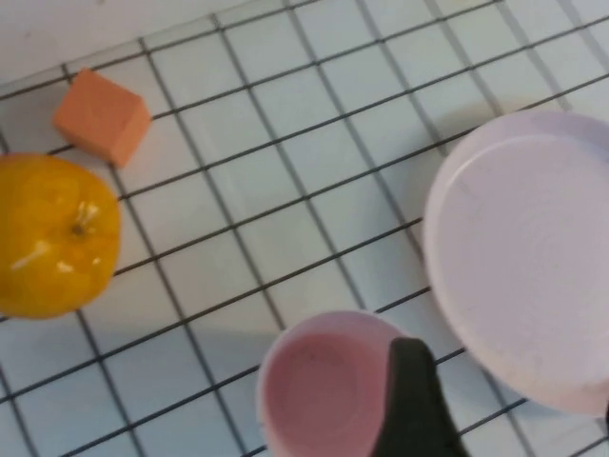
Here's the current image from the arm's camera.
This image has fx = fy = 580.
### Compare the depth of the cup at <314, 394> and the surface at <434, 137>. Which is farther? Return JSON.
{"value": "surface at <434, 137>"}

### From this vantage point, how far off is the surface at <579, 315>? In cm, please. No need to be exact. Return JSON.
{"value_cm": 36}

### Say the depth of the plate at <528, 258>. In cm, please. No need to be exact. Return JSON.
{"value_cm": 37}

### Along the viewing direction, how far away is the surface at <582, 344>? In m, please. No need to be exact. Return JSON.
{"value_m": 0.36}

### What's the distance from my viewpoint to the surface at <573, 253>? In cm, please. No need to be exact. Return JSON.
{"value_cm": 37}

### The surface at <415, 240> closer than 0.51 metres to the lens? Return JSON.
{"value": true}

